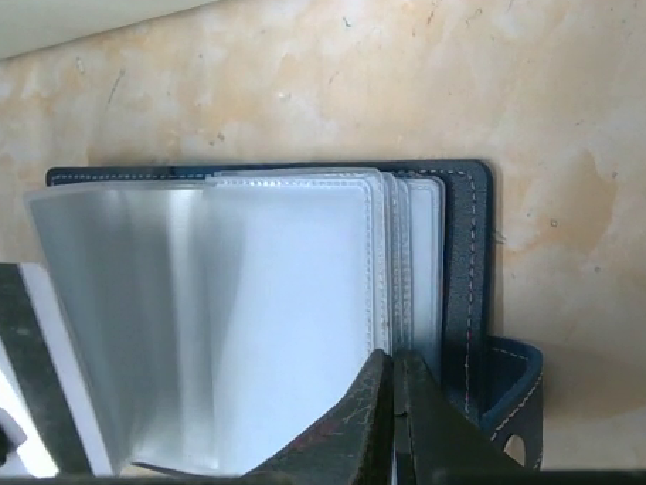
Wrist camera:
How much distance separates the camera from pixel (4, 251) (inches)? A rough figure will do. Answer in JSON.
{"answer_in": 11}
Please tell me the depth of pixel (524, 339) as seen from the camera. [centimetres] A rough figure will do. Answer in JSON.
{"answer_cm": 14}
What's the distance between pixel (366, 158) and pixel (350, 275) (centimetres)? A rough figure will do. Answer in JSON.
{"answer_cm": 3}
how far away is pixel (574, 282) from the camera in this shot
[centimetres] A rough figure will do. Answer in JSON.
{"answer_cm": 13}
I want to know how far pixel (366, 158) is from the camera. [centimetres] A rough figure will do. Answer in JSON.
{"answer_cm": 16}
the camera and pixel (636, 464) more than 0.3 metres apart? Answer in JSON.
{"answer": false}
